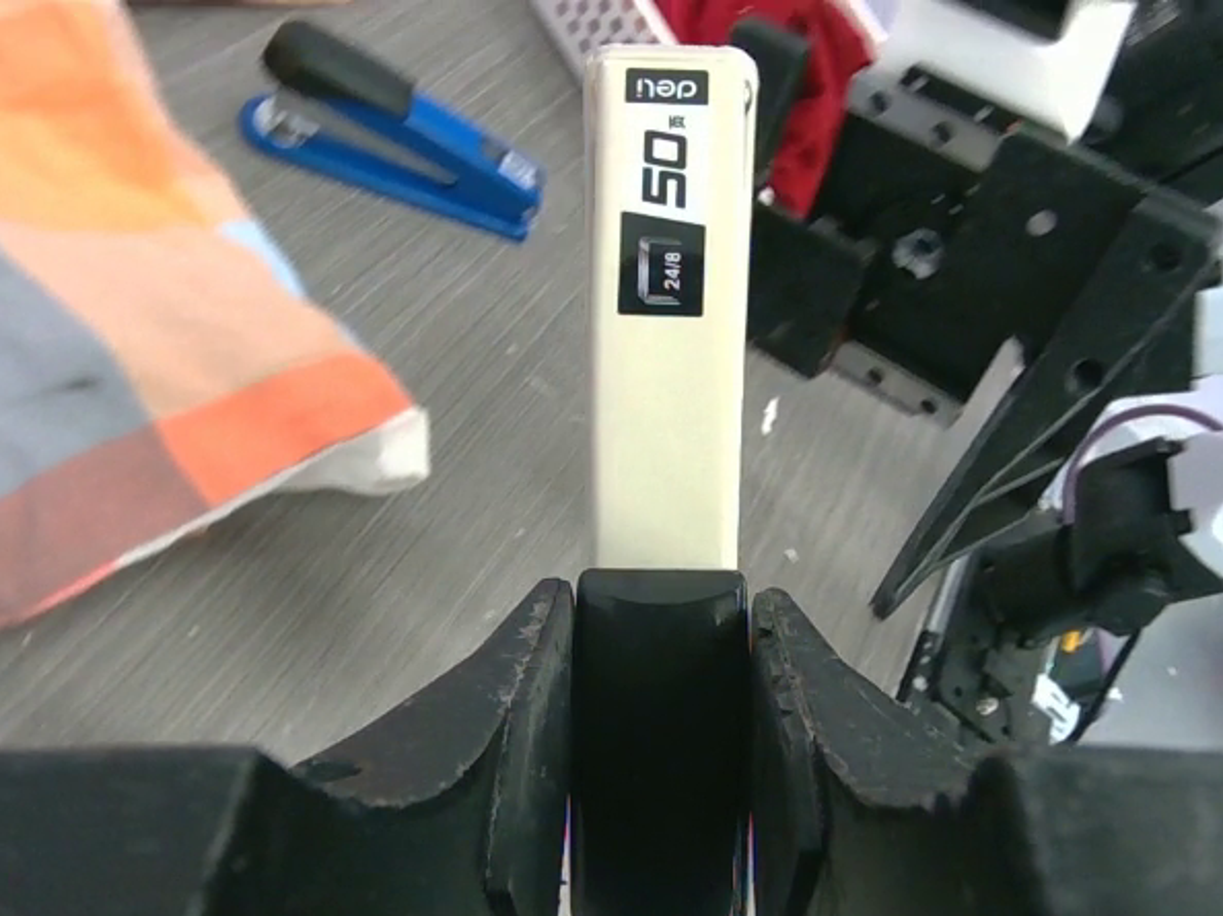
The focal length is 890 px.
Input: What width must the gripper clear to close on the blue stapler located at column 402, row 141? Give it in centimeters. Reply in plain English.
Output: The width of the blue stapler located at column 402, row 141 is 6.0 centimetres.
Input: Please report the distance between the lens and the cloth. Give it in centimeters. Reply in plain English.
Output: The range from the camera to the cloth is 29.2 centimetres.
Input: What is the true length of the blue stapler located at column 402, row 141, not its size in pixels? Give it in centimeters. Reply in plain English.
Output: Lengthwise, the blue stapler located at column 402, row 141 comes in at around 13.5 centimetres.
Input: Which of these is closer to the viewer: the blue stapler located at column 402, row 141 or the cream stapler located at column 674, row 309? Reply in plain English.
Output: Looking at the blue stapler located at column 402, row 141 and the cream stapler located at column 674, row 309, the camera sits closer to the cream stapler.
